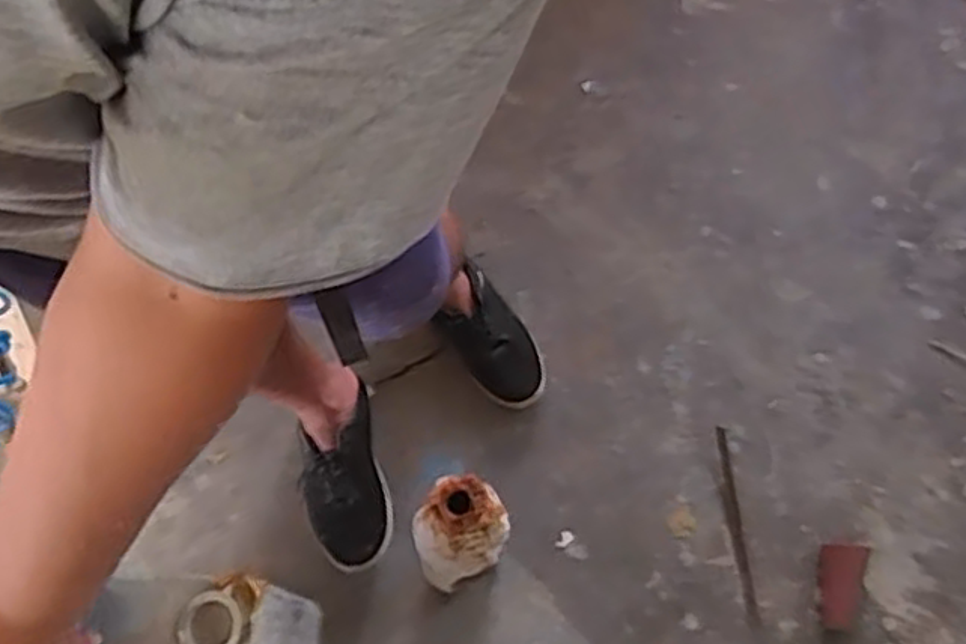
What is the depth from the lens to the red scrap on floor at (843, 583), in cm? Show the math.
Opposite edges: (846, 542), (834, 634)
True span across the view ≈ 12.0 cm
Span in pixels = √((846 - 834)² + (634 - 542)²) = 93 px
Focal length ≈ 890 px
Distance from the camera = focal length × true span / span in pixels = 890 × 12.0 / 93 = 114.8 cm
